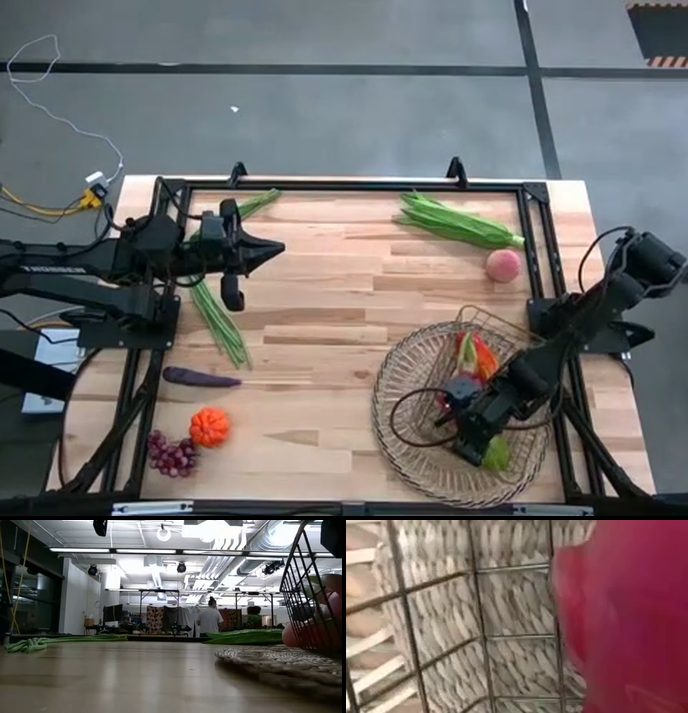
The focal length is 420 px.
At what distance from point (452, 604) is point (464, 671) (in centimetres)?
2.9

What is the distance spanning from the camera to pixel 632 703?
0.270 ft

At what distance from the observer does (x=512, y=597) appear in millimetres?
162

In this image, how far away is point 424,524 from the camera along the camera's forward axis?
16.5 centimetres

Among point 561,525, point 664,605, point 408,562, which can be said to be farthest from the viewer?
point 408,562

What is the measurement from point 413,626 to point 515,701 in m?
0.055

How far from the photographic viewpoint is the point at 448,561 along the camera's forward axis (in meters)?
0.166

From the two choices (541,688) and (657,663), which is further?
(541,688)

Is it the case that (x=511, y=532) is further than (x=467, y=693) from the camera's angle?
No

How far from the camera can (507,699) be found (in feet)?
0.569

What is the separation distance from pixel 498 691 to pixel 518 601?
0.132 ft

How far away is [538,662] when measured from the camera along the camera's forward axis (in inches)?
6.49

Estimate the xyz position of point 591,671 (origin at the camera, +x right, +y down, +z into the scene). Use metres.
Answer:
(0.016, 0.012, 0.091)

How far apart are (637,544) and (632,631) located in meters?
0.015

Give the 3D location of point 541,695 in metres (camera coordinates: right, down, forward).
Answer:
(0.010, 0.032, 0.168)

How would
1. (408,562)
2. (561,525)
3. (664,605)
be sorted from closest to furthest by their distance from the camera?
(664,605) → (561,525) → (408,562)

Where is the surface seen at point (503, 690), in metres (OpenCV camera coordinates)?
(-0.006, 0.031, 0.173)

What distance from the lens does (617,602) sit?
0.262ft

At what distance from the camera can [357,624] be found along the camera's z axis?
0.182 m

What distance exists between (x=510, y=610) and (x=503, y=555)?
21 mm

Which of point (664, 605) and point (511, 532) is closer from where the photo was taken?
point (664, 605)

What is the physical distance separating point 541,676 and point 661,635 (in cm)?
9.6

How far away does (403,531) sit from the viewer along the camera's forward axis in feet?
0.553
